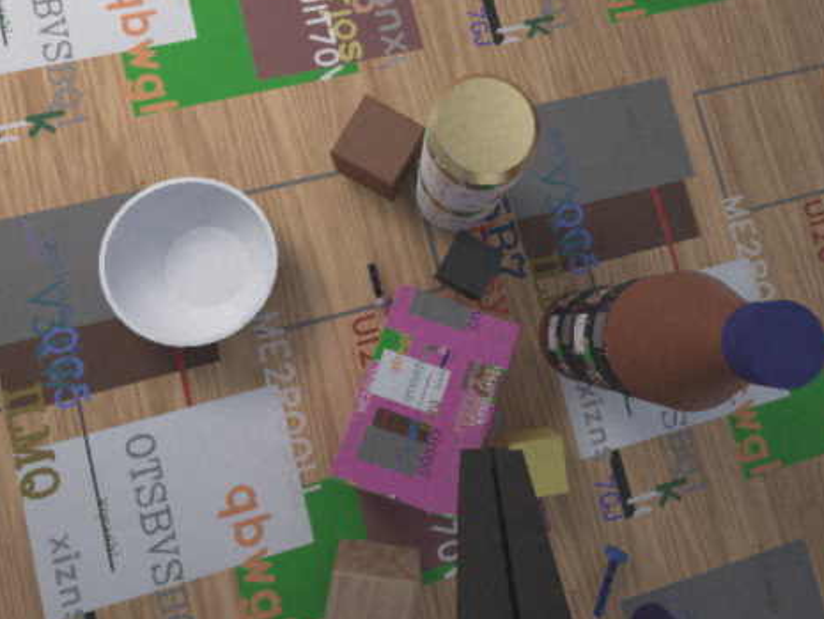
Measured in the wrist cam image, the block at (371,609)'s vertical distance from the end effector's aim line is 16.6 centimetres down.
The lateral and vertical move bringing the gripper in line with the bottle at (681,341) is 8.1 centimetres to the right and 1.0 centimetres up.
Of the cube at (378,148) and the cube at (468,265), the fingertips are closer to the cube at (468,265).
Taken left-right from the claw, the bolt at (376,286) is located 5.5 centimetres to the left.
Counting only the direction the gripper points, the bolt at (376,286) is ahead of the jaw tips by 21.4 centimetres.
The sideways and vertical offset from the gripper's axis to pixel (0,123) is 29.7 centimetres to the left and 8.4 centimetres up.
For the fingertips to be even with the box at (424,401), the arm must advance 15.3 centimetres.
